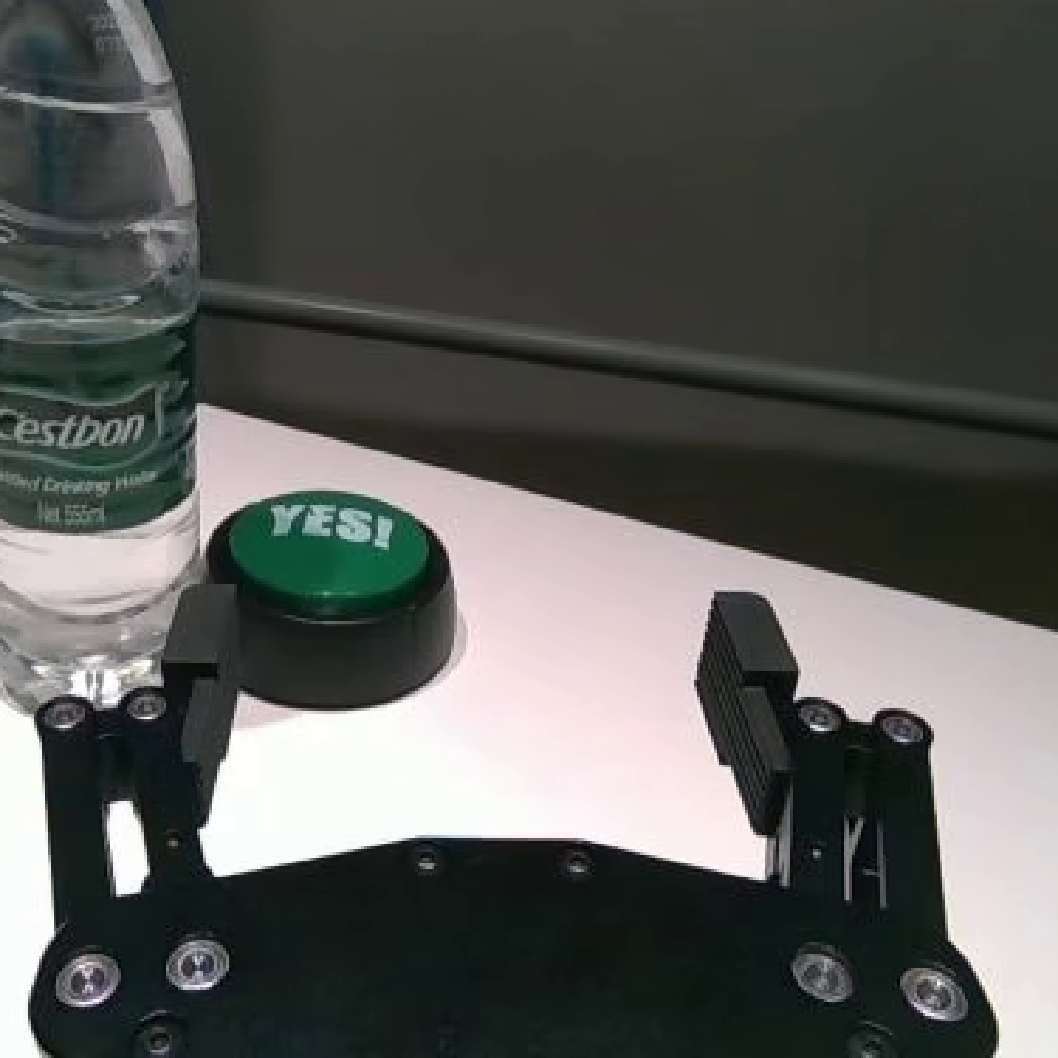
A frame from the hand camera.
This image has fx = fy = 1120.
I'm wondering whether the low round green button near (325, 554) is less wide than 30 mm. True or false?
false
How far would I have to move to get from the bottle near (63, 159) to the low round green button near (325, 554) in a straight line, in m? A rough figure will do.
0.14 m
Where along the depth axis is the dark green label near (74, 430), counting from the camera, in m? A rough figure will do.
0.26 m
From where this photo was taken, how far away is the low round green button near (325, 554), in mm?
329 mm
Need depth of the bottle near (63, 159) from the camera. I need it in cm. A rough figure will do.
23 cm
